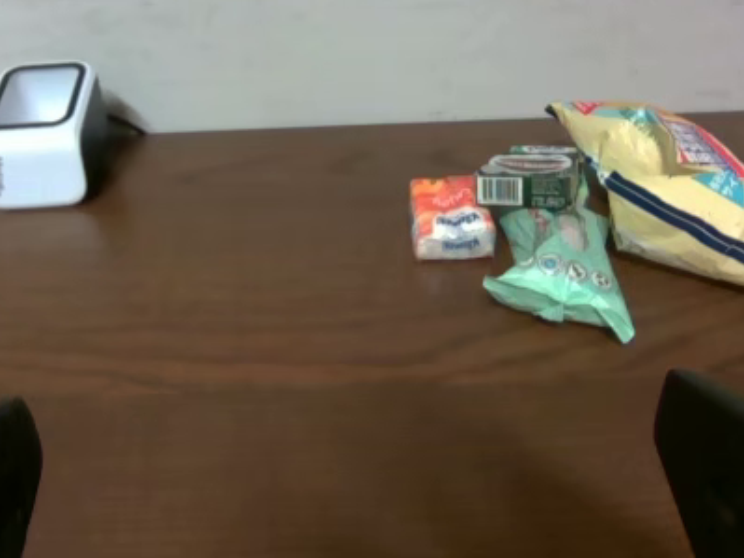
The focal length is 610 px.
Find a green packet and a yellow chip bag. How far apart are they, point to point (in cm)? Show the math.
Green packet: pixel (558, 286), depth ≈ 33.8 cm
Yellow chip bag: pixel (700, 221), depth ≈ 34.8 cm
Gap in the image plane ≈ 9.4 cm
Depth gap = 34.8 − 33.8 = 1.0 cm
Distance = √(gap in the image plane² + depth gap²) = √(9.4² + 1.0²) = 9.5 cm
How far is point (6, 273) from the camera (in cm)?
42.1
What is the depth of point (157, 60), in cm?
57.1
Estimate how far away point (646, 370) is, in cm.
32.2
